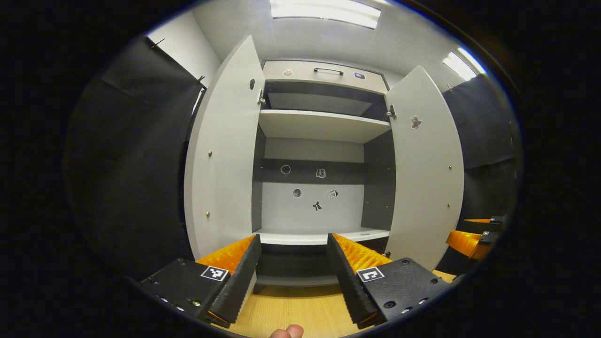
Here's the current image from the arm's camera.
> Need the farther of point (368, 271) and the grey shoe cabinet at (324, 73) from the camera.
the grey shoe cabinet at (324, 73)
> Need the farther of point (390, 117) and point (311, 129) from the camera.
point (311, 129)
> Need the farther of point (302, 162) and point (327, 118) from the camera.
point (302, 162)
